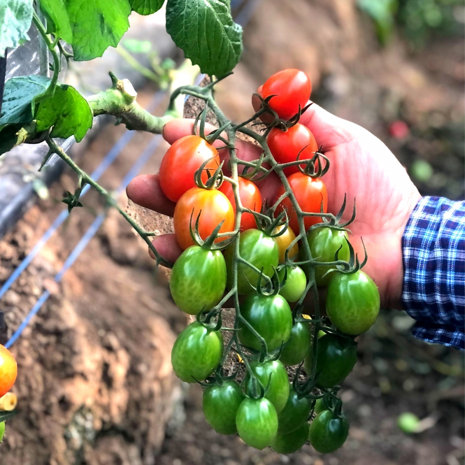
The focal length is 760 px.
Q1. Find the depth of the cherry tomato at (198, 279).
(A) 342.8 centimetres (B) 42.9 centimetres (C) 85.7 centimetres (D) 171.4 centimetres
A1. (B) 42.9 centimetres

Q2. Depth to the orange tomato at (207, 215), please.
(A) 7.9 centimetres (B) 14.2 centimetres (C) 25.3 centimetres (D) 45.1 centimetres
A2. (D) 45.1 centimetres

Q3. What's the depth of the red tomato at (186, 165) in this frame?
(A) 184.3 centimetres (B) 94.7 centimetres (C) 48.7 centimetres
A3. (C) 48.7 centimetres

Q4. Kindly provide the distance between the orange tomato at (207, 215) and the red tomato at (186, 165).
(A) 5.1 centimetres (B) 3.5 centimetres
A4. (A) 5.1 centimetres

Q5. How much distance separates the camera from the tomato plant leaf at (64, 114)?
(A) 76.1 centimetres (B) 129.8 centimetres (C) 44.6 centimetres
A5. (C) 44.6 centimetres

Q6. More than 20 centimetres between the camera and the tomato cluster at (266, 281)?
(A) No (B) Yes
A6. (B) Yes

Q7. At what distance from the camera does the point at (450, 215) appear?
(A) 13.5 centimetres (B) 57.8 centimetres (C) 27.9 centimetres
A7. (B) 57.8 centimetres

